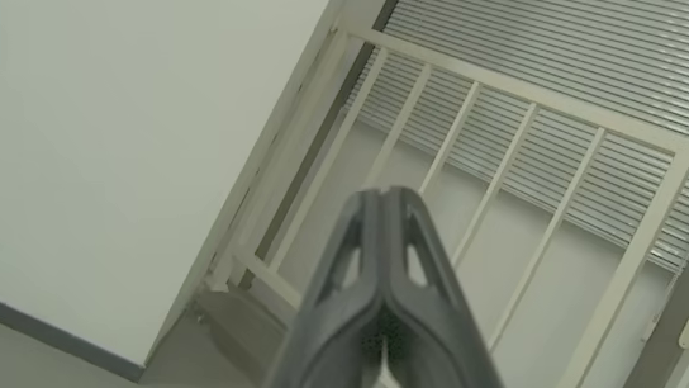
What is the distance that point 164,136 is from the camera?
1.444m

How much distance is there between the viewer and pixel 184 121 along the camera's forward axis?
144.9 cm

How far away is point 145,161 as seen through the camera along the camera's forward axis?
4.739 ft

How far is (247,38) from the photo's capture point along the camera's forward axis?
57.05 inches

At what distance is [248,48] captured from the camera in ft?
4.768

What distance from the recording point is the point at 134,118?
4.665ft

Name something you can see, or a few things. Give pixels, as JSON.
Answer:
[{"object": "cream railing", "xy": [679, 150]}]

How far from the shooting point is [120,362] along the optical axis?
1.529m

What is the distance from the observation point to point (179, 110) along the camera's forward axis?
4.730 ft
